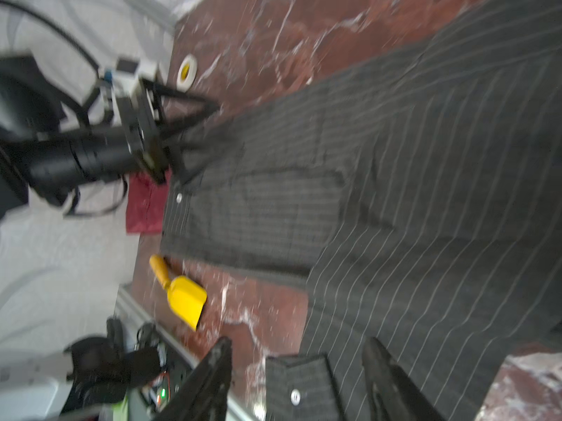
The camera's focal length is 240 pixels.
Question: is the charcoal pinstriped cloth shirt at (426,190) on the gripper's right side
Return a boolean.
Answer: True

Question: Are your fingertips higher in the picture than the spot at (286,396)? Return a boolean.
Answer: True

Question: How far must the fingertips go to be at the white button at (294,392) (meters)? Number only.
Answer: 0.224

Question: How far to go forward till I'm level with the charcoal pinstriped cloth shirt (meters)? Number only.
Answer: 0.123

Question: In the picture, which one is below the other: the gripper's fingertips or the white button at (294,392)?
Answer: The white button at (294,392)

